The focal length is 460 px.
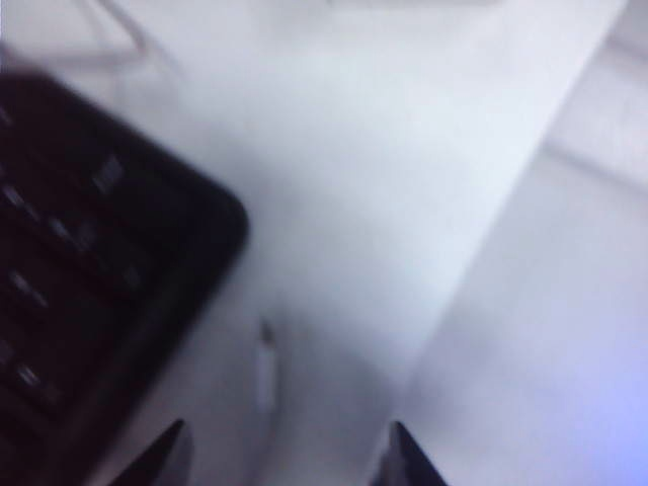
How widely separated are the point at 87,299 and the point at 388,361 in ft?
0.30

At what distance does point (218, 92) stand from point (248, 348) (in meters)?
0.09

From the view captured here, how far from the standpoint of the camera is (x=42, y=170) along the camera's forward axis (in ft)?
0.47

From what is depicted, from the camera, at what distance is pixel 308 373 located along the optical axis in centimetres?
14.7

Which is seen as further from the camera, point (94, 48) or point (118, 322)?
point (94, 48)

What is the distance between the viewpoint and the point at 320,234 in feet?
0.51

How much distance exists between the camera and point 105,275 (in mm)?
136

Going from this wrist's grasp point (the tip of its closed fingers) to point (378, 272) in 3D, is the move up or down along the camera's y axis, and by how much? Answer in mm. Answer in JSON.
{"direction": "up", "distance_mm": 28}

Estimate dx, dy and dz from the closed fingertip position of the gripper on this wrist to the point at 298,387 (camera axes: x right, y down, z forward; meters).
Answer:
(-0.002, 0.007, 0.051)

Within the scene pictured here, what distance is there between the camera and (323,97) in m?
0.16

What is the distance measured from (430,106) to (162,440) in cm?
13.3

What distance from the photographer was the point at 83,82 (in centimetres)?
16.7

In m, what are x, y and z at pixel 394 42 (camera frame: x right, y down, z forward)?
(0.022, -0.073, 0.167)

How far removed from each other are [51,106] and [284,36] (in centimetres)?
8.3

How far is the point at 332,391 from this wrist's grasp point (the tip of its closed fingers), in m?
0.05

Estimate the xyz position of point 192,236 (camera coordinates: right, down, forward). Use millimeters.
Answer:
(-43, -2, 141)

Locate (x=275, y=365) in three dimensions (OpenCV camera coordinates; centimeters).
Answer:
(-1.8, 3.8, 14.6)

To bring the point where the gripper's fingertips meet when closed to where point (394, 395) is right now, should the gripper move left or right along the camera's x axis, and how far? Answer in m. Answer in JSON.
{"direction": "right", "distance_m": 0.029}

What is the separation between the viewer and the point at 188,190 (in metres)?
0.15

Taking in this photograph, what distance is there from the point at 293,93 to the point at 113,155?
0.06m

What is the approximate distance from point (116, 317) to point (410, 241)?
0.09 m

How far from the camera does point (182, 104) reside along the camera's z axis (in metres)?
0.17

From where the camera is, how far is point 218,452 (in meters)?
0.14
